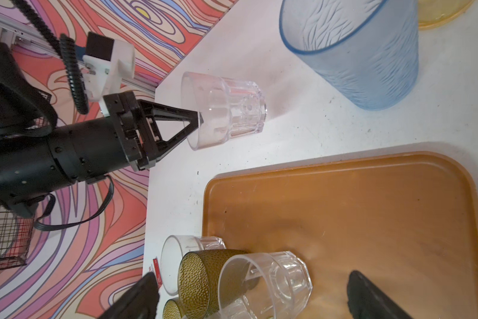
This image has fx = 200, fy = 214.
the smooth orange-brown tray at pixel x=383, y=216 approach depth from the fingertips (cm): 10.0
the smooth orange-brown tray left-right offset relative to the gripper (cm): 14.1 right
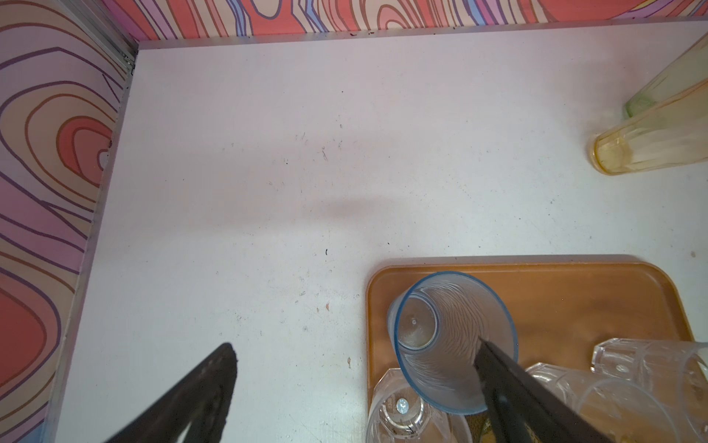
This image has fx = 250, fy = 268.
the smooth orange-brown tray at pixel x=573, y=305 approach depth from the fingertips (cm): 16.4
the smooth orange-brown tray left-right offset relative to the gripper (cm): 27.2 right
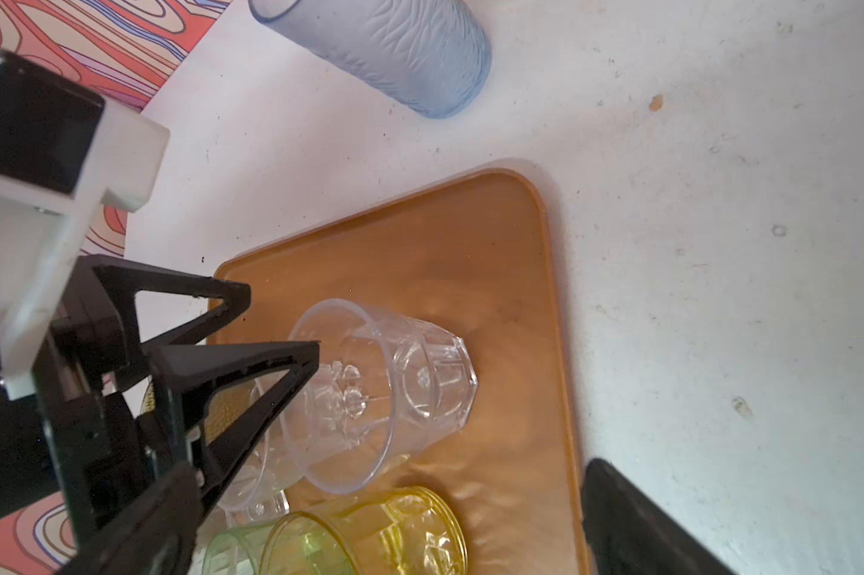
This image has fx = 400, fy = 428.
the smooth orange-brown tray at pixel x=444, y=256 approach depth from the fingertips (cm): 17.8
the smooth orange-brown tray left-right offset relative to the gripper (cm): 4.3 right
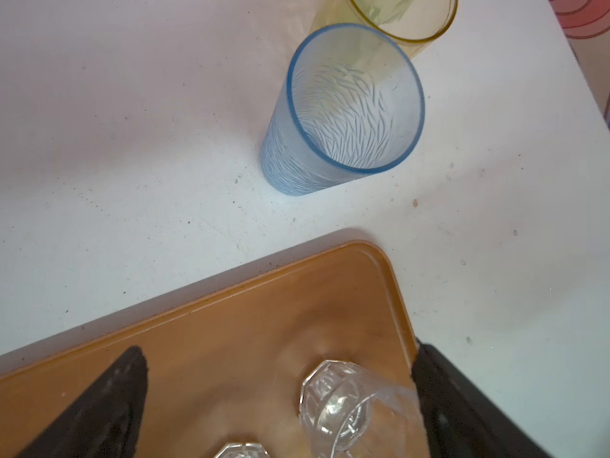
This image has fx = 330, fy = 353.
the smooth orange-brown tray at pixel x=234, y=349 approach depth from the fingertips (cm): 12.0
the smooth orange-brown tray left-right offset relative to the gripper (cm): 3.6 left
